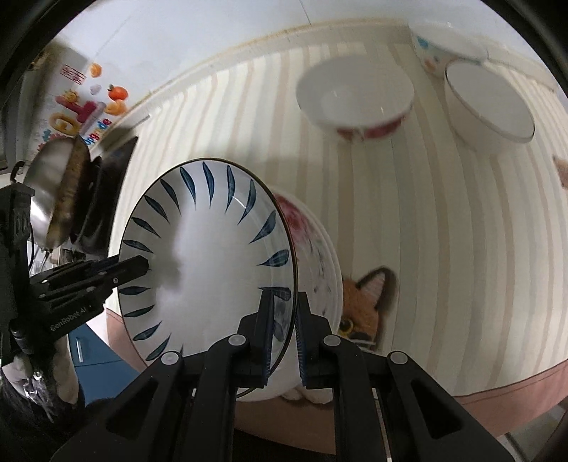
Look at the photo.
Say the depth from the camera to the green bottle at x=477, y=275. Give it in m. not in the image
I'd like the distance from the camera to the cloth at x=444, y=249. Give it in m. 0.164
